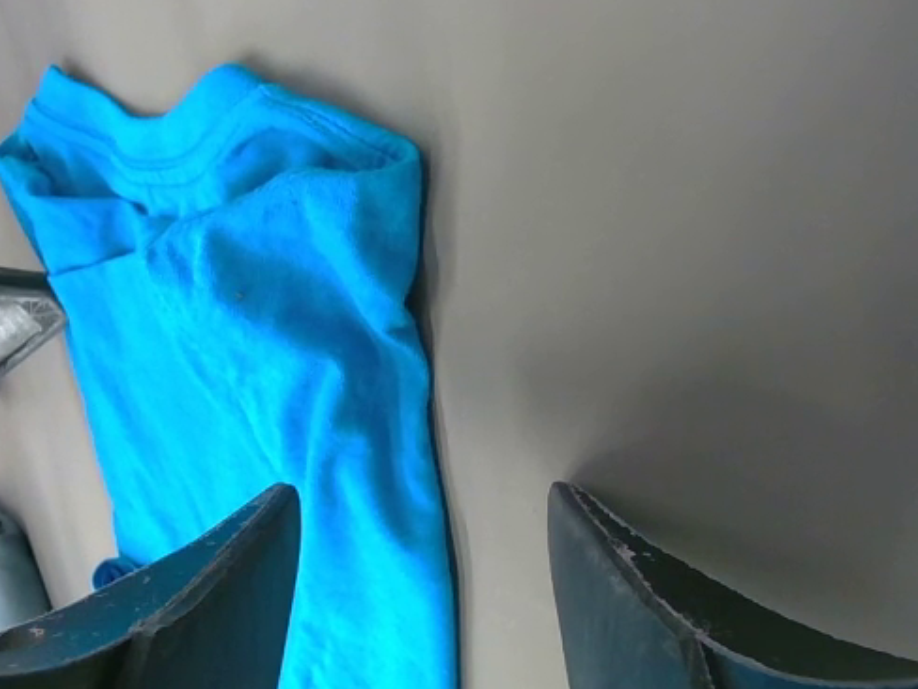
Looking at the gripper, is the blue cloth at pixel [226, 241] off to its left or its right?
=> left
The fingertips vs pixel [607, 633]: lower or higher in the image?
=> higher
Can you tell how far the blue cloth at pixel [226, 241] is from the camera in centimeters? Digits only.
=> 19.2
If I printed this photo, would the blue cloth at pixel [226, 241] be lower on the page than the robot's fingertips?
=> no
